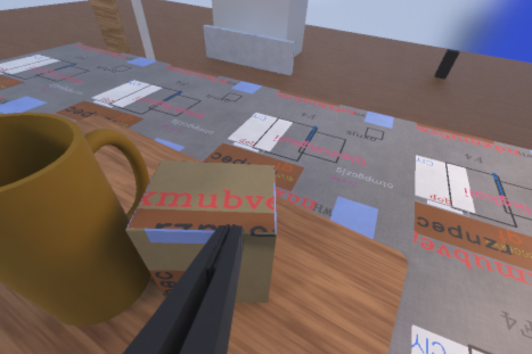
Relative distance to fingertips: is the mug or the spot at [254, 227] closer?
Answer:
the spot at [254, 227]
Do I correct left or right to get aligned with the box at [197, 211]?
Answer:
left
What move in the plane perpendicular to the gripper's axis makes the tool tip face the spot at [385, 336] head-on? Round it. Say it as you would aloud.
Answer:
right: ten centimetres, down: nine centimetres
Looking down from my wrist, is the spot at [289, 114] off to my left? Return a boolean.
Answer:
false
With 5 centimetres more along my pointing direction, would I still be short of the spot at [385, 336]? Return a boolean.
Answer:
false
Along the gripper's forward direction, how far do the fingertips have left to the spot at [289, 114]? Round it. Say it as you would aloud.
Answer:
thirty-two centimetres
